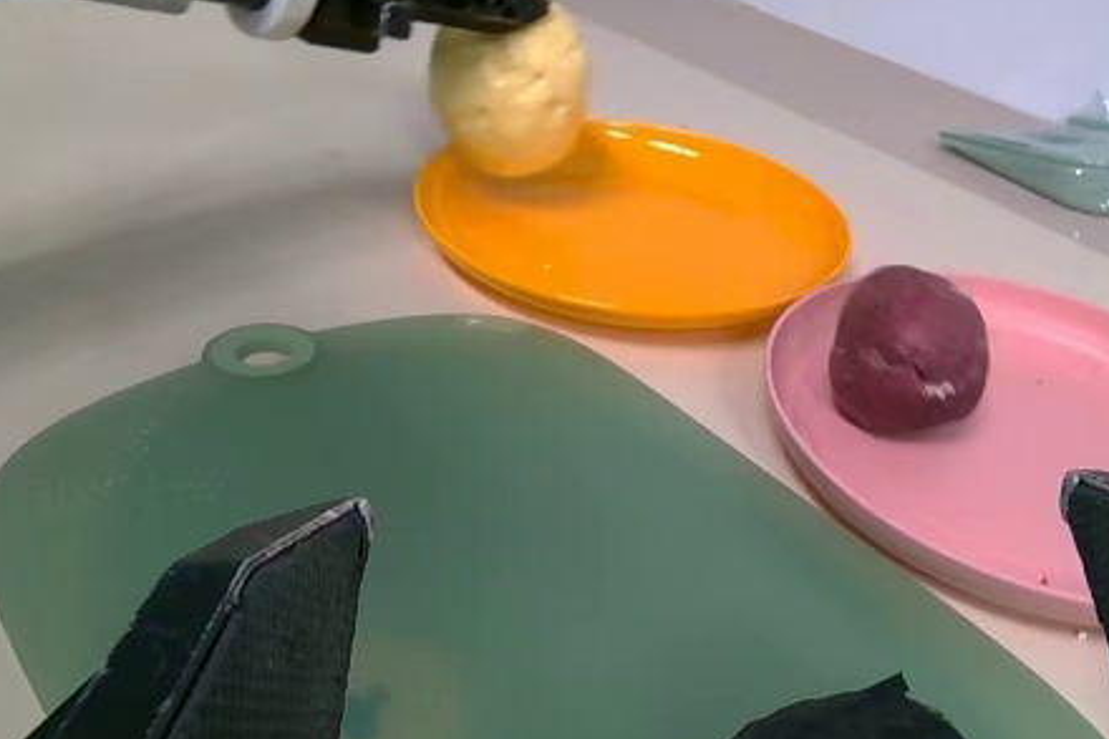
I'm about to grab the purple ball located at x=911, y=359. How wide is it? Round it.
5 centimetres.

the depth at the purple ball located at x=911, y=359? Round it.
32 centimetres.

